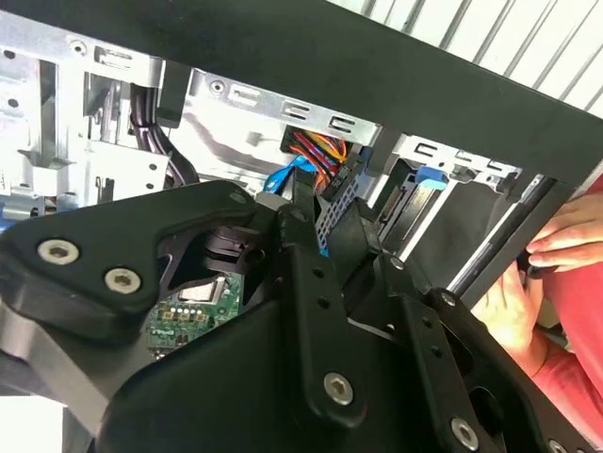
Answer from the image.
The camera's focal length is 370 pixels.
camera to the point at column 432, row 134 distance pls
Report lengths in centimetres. 17.2 cm.
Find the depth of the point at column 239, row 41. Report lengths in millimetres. 132 mm.
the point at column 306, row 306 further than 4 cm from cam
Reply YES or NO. YES.
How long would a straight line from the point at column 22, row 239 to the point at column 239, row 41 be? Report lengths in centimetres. 9.9 cm.
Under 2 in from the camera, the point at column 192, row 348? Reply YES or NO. NO.
